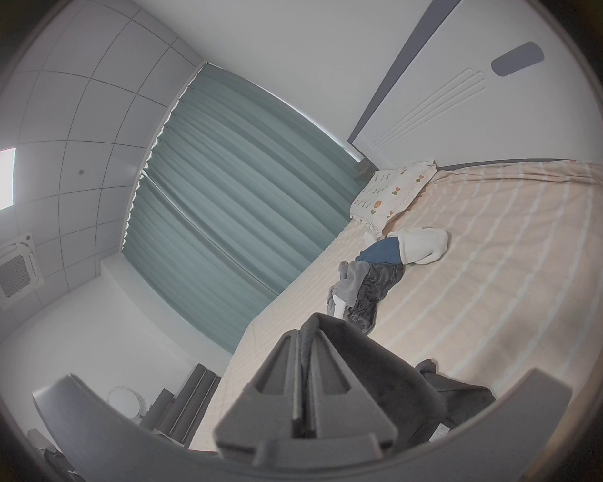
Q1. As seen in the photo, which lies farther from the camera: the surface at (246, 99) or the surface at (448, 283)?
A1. surface at (246, 99)

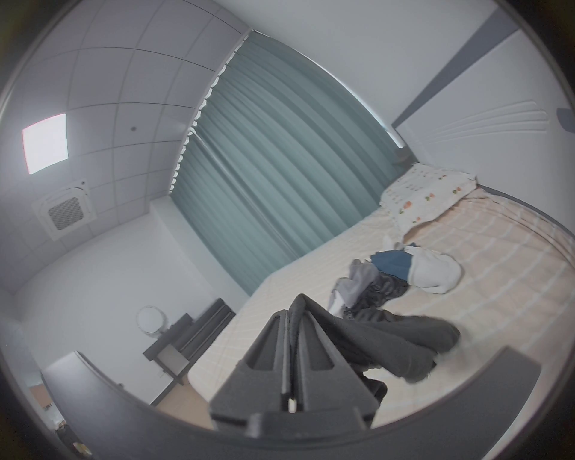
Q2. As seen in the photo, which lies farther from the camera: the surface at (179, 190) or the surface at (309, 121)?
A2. surface at (179, 190)

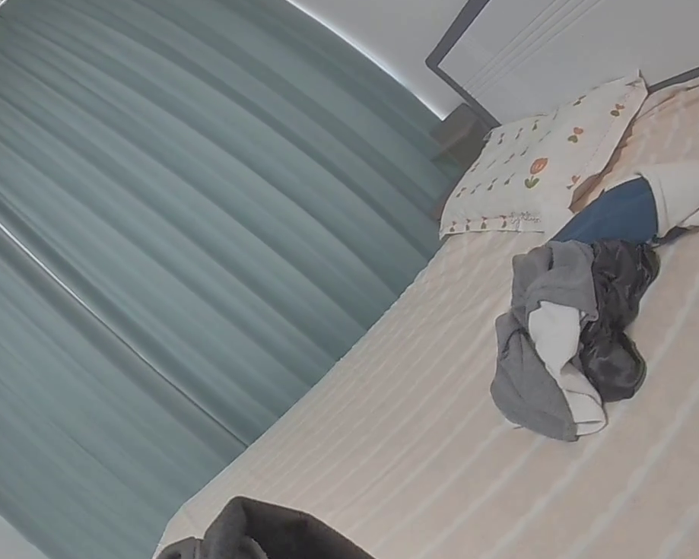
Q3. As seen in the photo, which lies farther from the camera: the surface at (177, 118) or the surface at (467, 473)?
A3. surface at (177, 118)

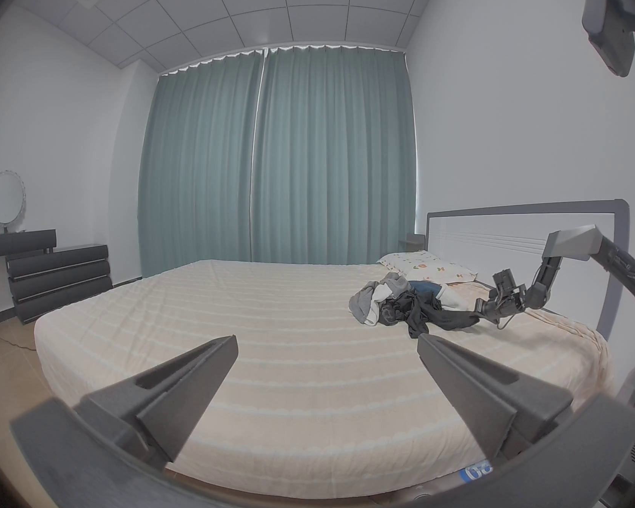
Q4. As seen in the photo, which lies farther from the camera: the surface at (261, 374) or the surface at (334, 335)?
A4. surface at (334, 335)

